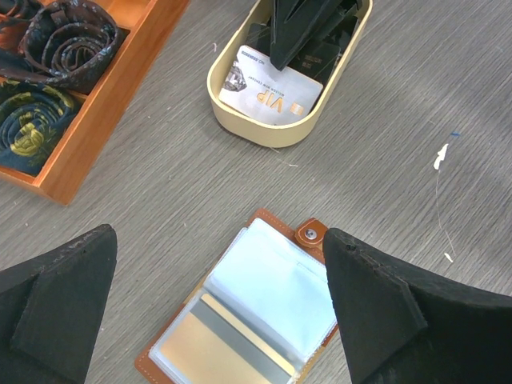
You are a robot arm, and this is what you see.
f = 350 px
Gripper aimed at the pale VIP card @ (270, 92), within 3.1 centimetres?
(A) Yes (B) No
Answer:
B
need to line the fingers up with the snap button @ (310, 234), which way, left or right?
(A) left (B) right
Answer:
B
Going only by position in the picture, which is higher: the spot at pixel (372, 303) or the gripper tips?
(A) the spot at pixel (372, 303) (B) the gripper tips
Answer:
B
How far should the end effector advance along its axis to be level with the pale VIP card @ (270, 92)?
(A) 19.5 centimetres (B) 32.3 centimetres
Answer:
A
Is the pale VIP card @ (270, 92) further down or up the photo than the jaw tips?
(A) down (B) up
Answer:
B
